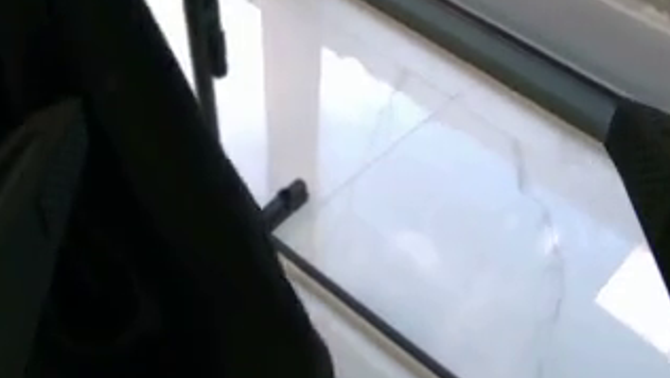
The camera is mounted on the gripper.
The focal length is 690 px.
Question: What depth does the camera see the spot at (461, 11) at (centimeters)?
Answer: Approx. 158.4 cm.

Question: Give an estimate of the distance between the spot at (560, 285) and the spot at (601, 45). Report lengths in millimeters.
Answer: Approx. 505 mm.

